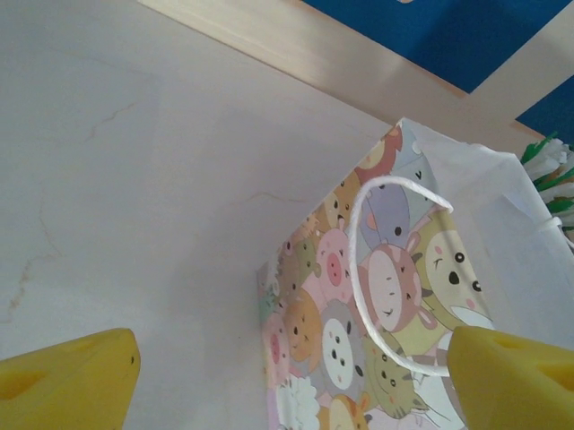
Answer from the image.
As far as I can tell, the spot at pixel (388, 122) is 74.3 cm from the camera.
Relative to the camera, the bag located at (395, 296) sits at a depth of 21.7 cm.
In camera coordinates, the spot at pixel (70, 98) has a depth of 43.7 cm.
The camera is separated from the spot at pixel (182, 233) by 41.3 cm.
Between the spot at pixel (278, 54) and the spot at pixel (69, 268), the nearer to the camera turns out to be the spot at pixel (69, 268).
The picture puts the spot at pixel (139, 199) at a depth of 41.1 cm.
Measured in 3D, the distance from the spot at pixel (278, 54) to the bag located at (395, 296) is 54.9 cm.
